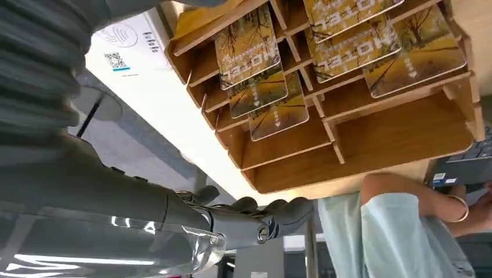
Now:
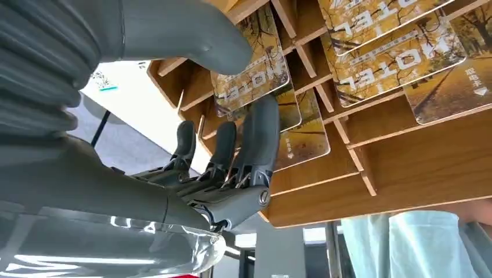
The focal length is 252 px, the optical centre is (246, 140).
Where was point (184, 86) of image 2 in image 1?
[193, 67]
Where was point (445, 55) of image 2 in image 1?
[388, 46]
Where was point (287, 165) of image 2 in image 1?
[274, 131]
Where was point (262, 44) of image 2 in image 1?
[260, 34]
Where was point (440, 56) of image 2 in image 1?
[385, 46]
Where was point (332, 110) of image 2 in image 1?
[312, 88]
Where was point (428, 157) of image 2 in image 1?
[385, 134]
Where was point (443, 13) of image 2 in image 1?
[388, 17]
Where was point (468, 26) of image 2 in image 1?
[407, 30]
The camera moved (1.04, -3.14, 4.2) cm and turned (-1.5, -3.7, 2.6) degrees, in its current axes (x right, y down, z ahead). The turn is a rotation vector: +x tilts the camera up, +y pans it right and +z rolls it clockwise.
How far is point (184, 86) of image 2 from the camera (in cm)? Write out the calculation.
In image 1: (193, 67)
Lens distortion: small
Corrected for the turn = (193, 67) rotated by (1.5, 3.7, -2.6) degrees = (206, 63)
Parallax in y = 63 - 86 = -23 px
Pixels from centre = 63 - 140 = -77 px
Depth = (focal length · move down - pixels from centre · move ahead) / parallax = (252 · (-3.14) - (-77) · 4.2) / (-23) = (-791.28 - (-323.4)) / (-23) = -467.88 / (-23) = 20.3 cm
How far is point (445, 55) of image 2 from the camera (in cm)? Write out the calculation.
In image 1: (388, 46)
Lens distortion: small
Corrected for the turn = (388, 46) rotated by (1.5, 3.7, -2.6) degrees = (407, 27)
Parallax in x = 407 - 445 = -38 px
Pixels from centre = 407 - 246 = 161 px
Depth = (focal length · move right - pixels from centre · move ahead) / parallax = (252 · 1.04 - 161 · 4.2) / (-38) = (262.08 - 676.2) / (-38) = -414.12 / (-38) = 10.9 cm
